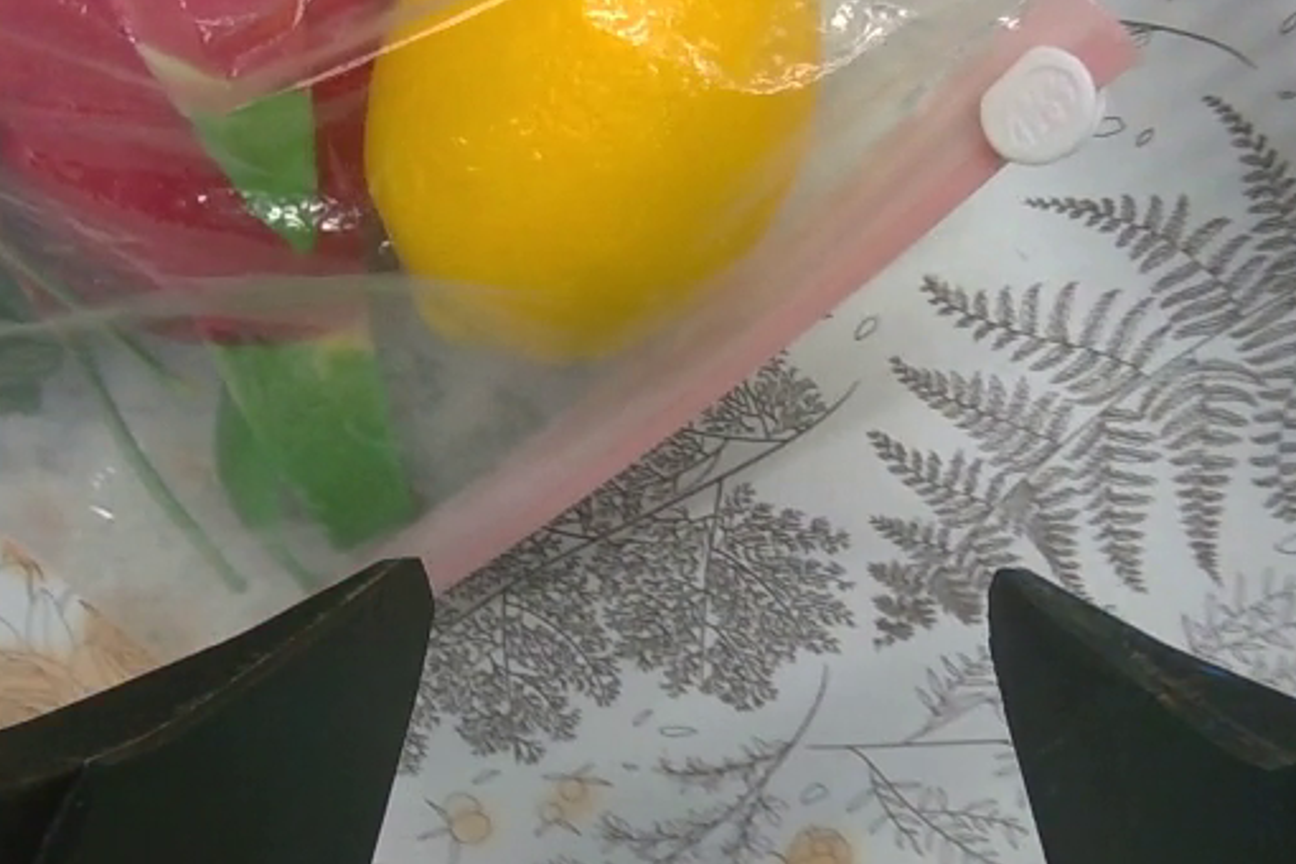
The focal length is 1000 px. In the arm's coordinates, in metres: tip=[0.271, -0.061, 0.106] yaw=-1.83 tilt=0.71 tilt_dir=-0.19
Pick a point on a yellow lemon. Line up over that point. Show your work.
Yellow lemon: pixel (590, 108)
Going straight down, the gripper lands at: (733, 480)
Error right in the picture ~ -0.015 m
Error up in the picture ~ 0.068 m
Picture right, in the arm's axes = (cos(yaw), sin(yaw)) = (cos(-1.83), sin(-1.83)) = (-0.256, -0.967)
Picture up, in the arm's axes = (-sin(yaw), cos(yaw)) = (0.967, -0.256)
Move = error right * picture right + error up * picture up = -0.015 * (-0.256, -0.967) + 0.068 * (0.967, -0.256) = (0.070, -0.003) m
New position = tip + move = (0.271, -0.061) + (0.070, -0.003) = (0.341, -0.064) m
Length of the move = sqrt(0.070**2 + (-0.003)**2) = 0.070 m
Lined up before moving (within 0.02 m)? 0.070 >= 0.02, so no
